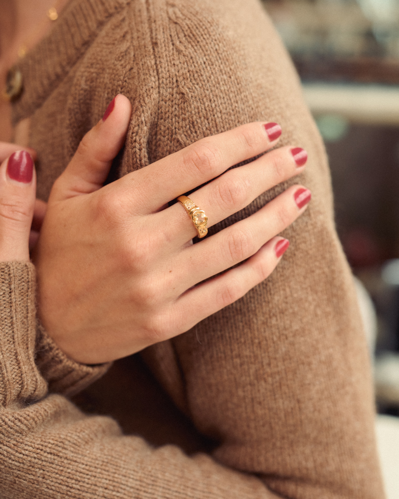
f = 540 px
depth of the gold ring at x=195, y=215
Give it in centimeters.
Approximately 23.7 centimeters
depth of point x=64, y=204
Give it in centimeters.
Approximately 26.1 centimeters
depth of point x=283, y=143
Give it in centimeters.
Approximately 26.2 centimeters
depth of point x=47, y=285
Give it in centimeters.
Approximately 26.7 centimeters
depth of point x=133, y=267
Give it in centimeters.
Approximately 24.1 centimeters
